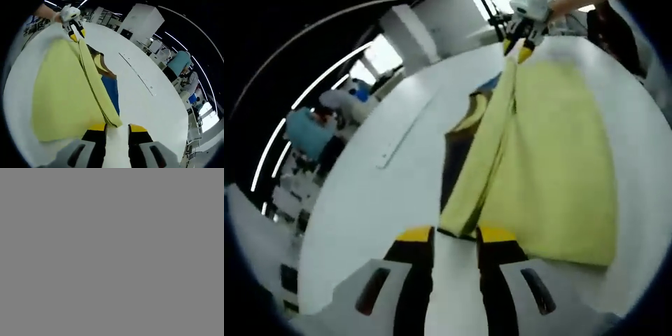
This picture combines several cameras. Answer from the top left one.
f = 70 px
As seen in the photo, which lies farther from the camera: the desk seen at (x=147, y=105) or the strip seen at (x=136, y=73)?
The strip

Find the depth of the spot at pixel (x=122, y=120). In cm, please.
About 15 centimetres

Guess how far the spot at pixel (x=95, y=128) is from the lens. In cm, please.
About 9 centimetres

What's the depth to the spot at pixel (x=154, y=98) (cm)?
About 27 centimetres

